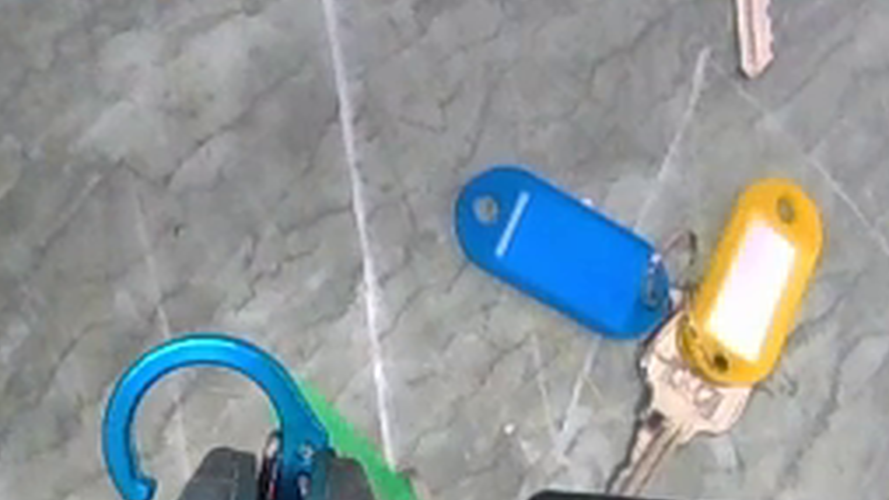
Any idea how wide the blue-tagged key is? My estimate is 2.1 cm.
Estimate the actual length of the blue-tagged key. I make the blue-tagged key about 4.9 cm.
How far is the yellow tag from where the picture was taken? 28.2 cm.
